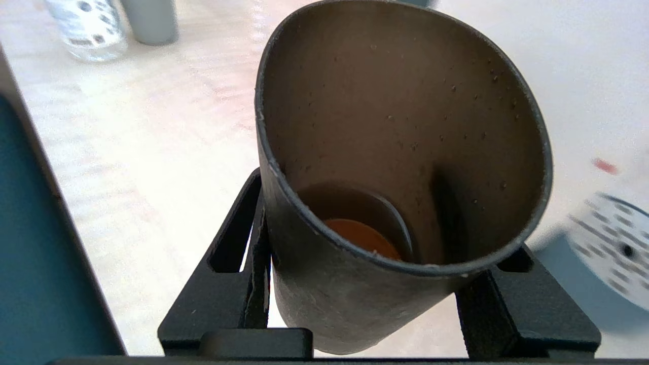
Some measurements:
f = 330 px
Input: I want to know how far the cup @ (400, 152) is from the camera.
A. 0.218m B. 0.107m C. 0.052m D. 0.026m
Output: B. 0.107m
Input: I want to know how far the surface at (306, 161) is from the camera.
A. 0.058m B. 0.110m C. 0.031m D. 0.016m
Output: B. 0.110m
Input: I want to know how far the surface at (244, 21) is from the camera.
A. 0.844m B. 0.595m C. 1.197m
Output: B. 0.595m
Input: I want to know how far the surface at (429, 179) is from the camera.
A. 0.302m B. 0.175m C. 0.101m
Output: C. 0.101m
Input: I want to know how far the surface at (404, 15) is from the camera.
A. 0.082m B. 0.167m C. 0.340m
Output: A. 0.082m
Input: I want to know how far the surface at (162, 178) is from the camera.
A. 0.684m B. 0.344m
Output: B. 0.344m
